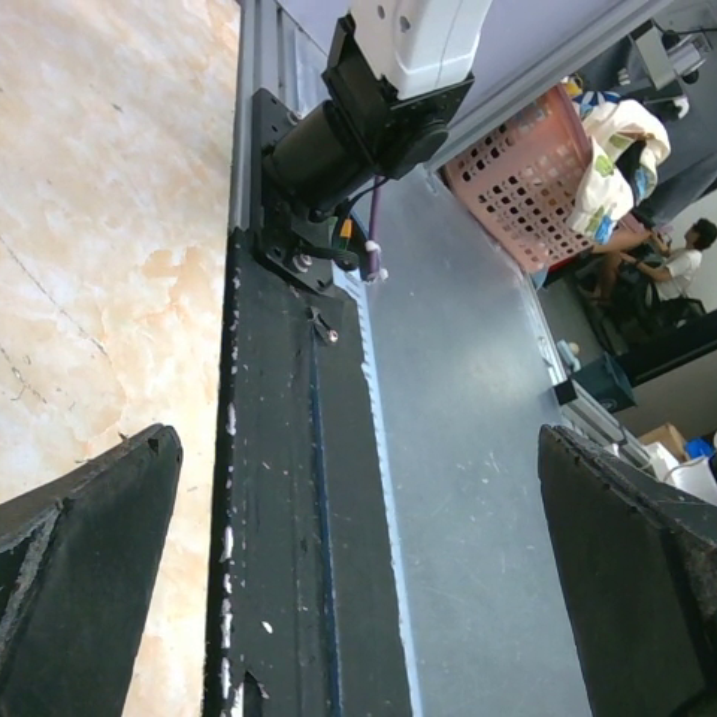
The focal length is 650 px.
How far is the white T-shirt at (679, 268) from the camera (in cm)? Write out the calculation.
Actual span ~ 40.8 cm
Edges: (664, 299), (689, 249)
Apparent span = sqrt((689 - 664)**2 + (299 - 249)**2) = 56 px
Distance from the camera = focal length * actual span / apparent span = 650 * 40.8 / 56 = 473.6 cm
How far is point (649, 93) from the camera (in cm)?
94.8
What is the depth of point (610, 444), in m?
0.83
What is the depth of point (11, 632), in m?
0.08
